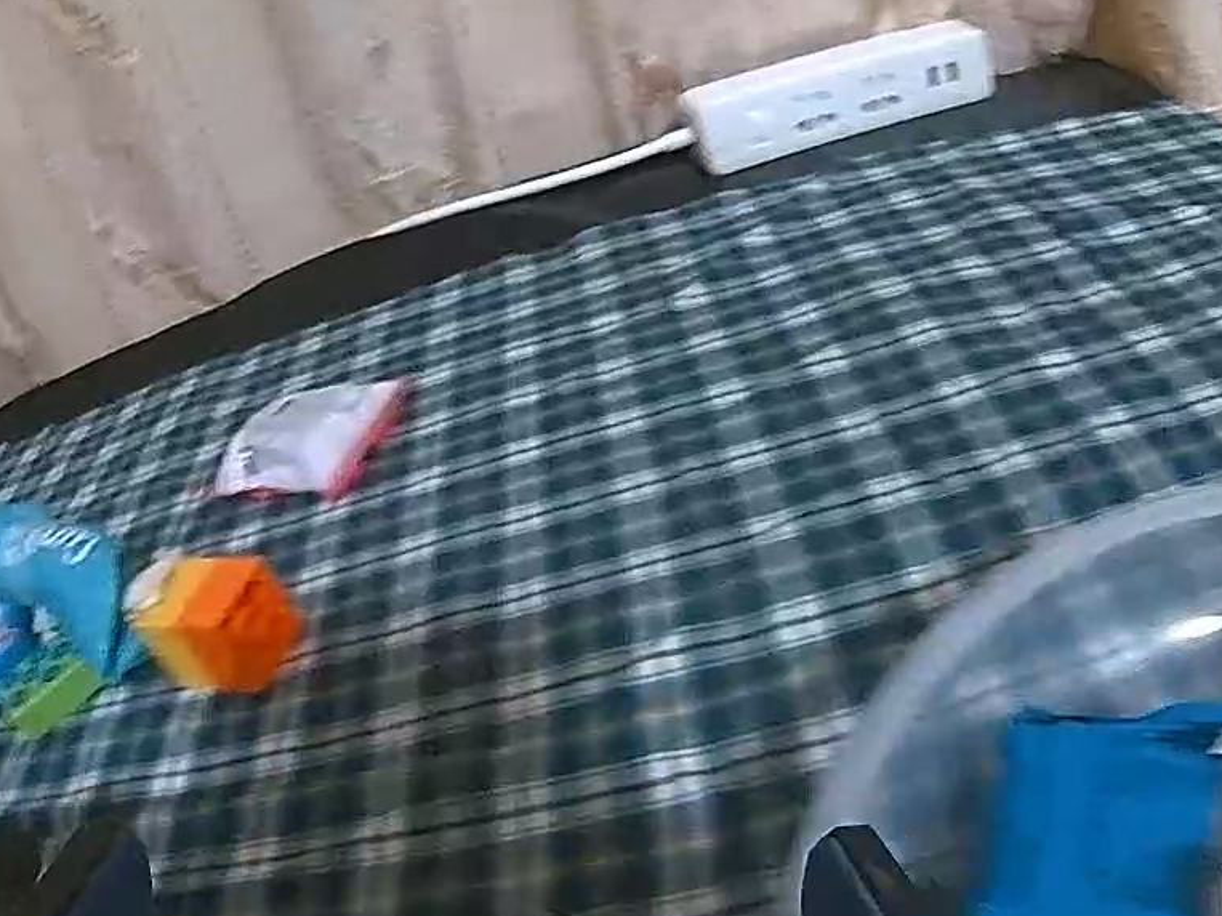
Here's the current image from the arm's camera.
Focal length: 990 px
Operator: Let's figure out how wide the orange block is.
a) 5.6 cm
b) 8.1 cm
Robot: a
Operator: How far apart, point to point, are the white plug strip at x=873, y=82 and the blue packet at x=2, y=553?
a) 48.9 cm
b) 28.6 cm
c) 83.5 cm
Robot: a
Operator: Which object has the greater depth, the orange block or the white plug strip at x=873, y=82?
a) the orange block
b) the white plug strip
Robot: b
